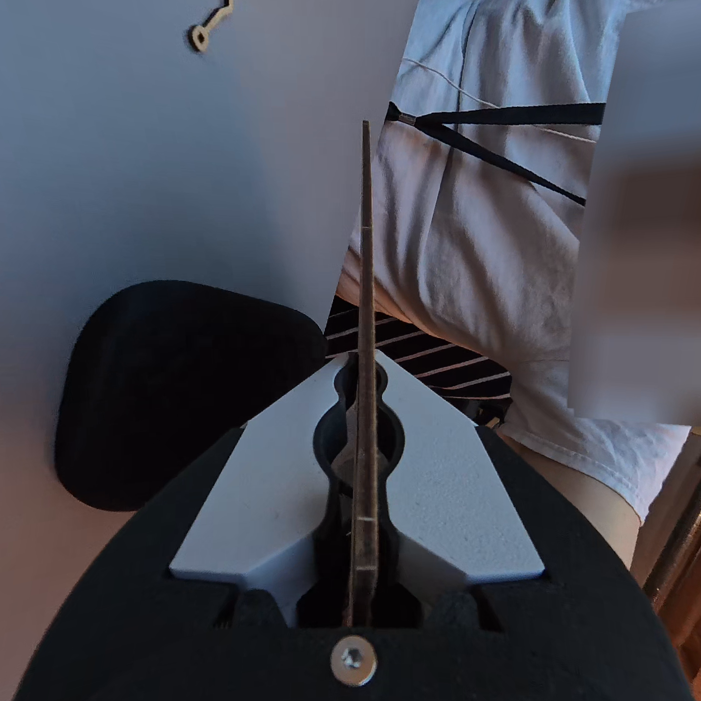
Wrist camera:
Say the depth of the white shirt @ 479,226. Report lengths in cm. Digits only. 38.2
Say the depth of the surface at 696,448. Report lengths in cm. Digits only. 386.0
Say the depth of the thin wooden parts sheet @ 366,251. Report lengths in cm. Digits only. 14.0
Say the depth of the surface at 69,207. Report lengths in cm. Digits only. 15.9
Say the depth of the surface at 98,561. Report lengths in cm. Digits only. 6.5
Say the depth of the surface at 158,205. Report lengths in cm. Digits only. 18.8
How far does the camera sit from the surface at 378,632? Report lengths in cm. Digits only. 4.9
